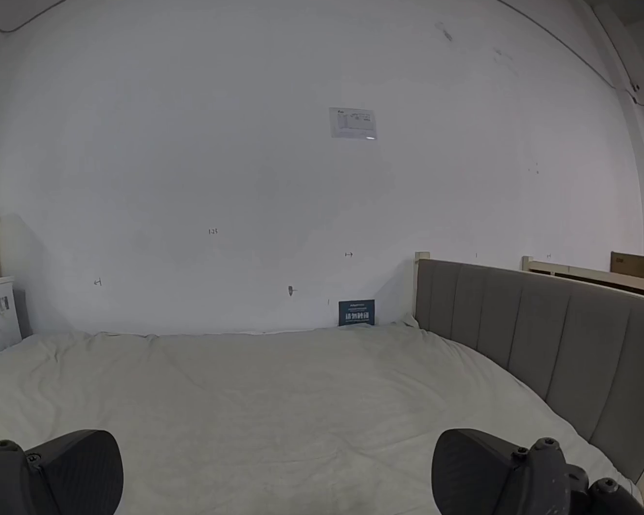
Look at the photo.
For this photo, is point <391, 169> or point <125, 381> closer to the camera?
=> point <125, 381>
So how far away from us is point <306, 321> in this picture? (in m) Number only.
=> 1.25
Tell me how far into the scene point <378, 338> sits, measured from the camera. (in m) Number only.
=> 1.03
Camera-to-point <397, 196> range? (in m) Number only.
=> 1.31
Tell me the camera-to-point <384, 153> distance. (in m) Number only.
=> 1.29
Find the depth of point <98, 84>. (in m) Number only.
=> 1.01
